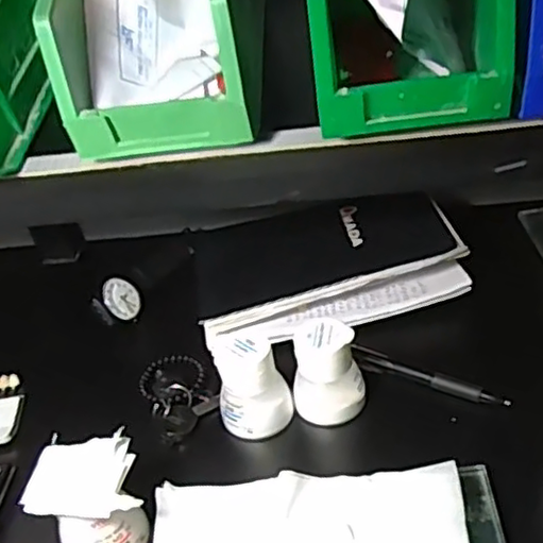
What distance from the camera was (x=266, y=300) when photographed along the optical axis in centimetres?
55.4

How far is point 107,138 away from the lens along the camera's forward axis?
1.350 feet

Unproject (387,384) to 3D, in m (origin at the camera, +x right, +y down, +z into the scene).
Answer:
(0.086, 0.084, 0.501)

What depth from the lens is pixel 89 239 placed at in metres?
0.718

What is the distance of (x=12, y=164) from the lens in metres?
0.438

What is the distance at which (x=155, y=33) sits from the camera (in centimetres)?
45.1

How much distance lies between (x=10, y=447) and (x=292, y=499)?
22.5 centimetres

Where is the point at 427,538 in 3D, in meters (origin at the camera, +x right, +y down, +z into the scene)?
(0.087, 0.149, 0.365)

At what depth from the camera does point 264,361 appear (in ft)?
1.482

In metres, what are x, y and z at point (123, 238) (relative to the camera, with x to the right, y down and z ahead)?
(-0.141, -0.027, 0.703)

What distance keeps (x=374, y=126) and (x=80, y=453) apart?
24.5cm

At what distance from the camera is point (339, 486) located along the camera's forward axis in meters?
0.401

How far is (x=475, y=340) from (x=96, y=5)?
36.2 centimetres

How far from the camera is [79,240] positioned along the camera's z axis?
2.362ft

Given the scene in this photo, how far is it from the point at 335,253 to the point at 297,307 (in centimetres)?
6.1

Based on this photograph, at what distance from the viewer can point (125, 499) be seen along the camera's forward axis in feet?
1.204
